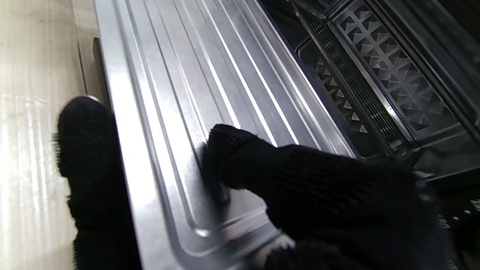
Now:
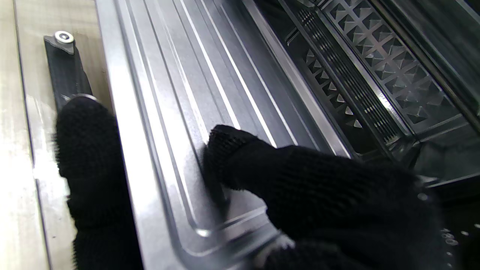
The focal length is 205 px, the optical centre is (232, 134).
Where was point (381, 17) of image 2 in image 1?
[388, 31]
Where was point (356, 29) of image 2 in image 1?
[364, 40]
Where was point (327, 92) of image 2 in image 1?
[335, 98]
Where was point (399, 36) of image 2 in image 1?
[405, 49]
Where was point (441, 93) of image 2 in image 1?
[442, 102]
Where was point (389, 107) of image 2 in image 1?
[393, 114]
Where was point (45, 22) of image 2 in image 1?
[90, 24]
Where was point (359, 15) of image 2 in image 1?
[368, 28]
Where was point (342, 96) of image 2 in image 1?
[350, 102]
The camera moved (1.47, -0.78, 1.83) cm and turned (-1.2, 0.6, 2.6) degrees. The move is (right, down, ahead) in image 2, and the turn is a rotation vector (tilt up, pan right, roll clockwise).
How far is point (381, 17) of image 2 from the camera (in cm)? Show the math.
Same point in image 1: (388, 31)
Lens distortion: small
Without the rotation = (388, 31) rotated by (1.2, -0.6, -2.6) degrees = (381, 19)
Disparity in y = 19 − 17 = 2 px, too small to triangulate
Depth by eye ≈ 23.9 cm
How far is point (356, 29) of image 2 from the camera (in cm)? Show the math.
Same point in image 1: (364, 40)
Lens distortion: small
Without the rotation = (364, 40) rotated by (1.2, -0.6, -2.6) degrees = (358, 30)
Disparity in x = 358 − 356 = 2 px, too small to triangulate
Depth by eye ≈ 26.3 cm
